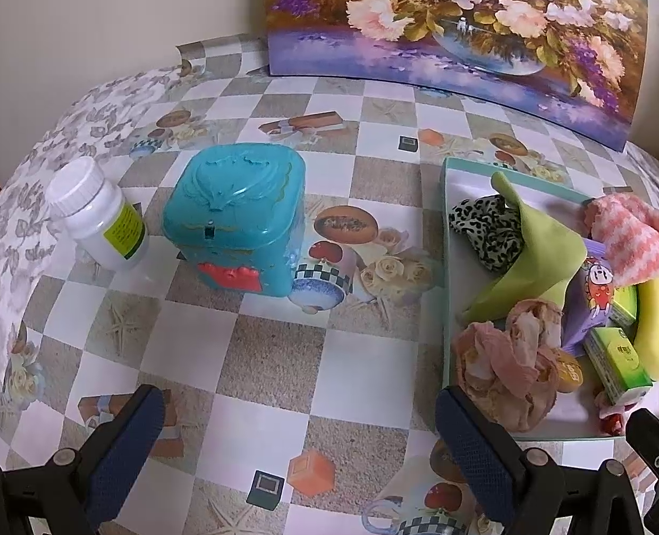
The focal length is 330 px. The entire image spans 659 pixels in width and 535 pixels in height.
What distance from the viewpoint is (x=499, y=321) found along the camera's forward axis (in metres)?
0.201

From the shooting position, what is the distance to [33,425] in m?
0.174

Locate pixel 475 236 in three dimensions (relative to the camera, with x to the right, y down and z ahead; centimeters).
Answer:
(11.3, -2.6, 23.5)

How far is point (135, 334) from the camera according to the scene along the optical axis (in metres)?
0.223

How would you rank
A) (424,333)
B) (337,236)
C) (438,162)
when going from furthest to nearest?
(438,162) → (337,236) → (424,333)

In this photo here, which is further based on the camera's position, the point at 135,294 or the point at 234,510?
the point at 135,294

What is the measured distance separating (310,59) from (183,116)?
0.636 ft

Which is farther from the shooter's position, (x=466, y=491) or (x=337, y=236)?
(x=337, y=236)

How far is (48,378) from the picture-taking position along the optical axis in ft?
0.651

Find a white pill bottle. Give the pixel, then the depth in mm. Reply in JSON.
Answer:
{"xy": [103, 223], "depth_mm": 205}

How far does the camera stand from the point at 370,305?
0.773 ft

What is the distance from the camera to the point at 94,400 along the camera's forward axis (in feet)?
0.632

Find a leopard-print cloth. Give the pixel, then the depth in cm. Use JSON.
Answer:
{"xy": [486, 228], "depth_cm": 23.4}

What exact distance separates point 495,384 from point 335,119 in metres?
0.316

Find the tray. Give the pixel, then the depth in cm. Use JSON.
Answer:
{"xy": [447, 271], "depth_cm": 21.9}

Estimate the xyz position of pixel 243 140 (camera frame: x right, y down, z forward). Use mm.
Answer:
(-94, -145, 340)

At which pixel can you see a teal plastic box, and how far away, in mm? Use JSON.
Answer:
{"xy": [241, 228], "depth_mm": 167}

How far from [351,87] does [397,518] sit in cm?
46.3

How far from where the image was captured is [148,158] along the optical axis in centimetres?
33.7

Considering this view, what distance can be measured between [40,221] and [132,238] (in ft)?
0.734

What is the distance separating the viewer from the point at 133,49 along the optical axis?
1.522ft
